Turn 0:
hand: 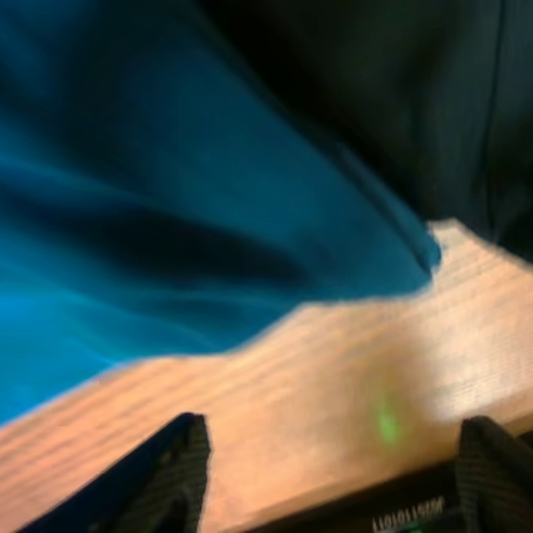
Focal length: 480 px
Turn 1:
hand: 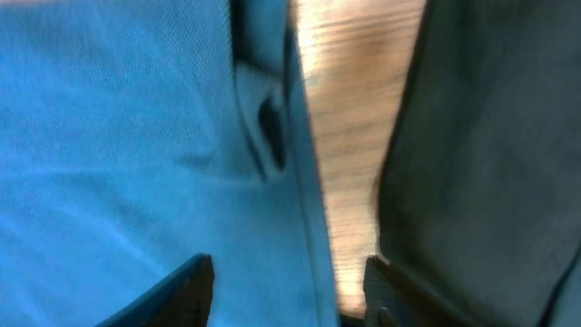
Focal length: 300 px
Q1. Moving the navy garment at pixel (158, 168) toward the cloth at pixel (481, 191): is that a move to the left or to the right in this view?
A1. Right

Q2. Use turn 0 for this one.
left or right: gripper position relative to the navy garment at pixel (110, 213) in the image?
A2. Right

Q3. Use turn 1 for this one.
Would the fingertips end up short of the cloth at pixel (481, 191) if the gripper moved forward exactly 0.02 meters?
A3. Yes

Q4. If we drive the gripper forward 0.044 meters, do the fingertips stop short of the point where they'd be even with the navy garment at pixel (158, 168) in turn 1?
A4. Yes

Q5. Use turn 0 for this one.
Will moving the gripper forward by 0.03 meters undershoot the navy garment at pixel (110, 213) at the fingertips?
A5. Yes

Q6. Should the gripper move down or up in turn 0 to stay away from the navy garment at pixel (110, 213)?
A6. Down

